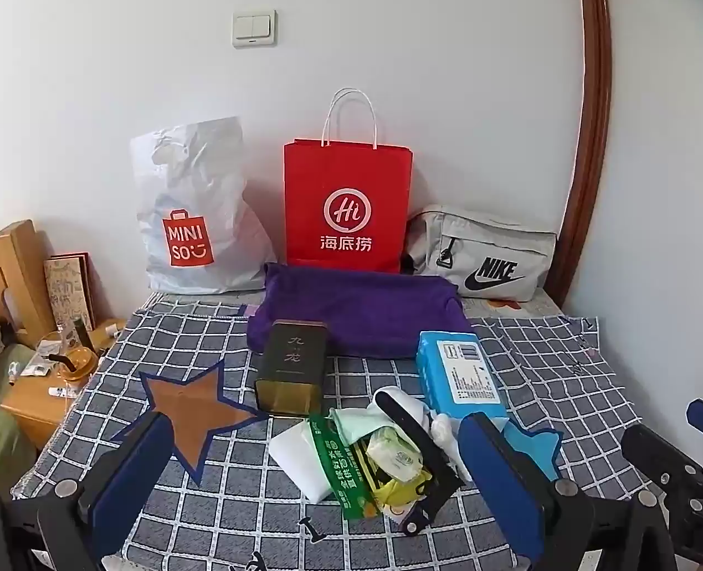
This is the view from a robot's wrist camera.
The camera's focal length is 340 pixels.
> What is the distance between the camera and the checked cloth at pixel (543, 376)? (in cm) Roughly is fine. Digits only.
49
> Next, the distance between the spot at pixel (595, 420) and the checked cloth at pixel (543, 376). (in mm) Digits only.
122
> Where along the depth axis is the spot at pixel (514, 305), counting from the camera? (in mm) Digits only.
692
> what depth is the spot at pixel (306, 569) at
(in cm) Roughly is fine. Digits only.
23
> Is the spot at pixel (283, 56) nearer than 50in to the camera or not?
Yes.
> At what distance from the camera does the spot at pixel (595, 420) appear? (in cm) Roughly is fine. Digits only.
41
